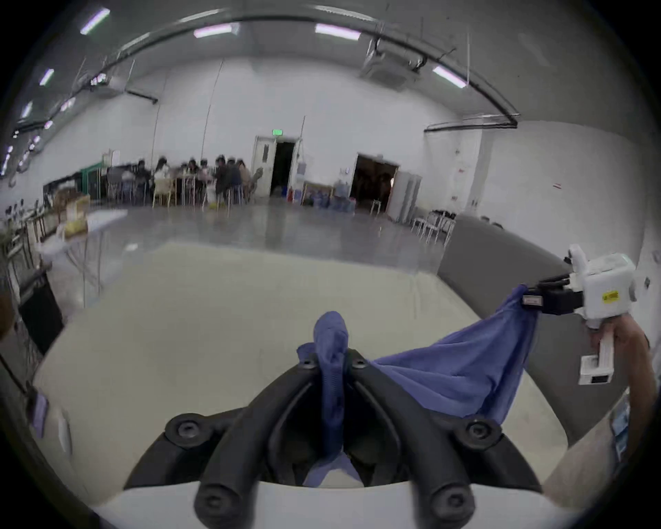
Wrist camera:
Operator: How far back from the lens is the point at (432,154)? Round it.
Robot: 6.4 meters
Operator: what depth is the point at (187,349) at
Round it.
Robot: 0.5 meters
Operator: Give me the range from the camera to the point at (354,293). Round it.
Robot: 1.0 meters
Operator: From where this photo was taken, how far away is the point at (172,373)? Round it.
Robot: 0.4 meters
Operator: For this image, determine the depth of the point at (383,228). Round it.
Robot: 5.3 meters
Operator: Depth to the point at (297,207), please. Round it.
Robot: 5.8 meters
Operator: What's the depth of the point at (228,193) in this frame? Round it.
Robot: 4.1 meters
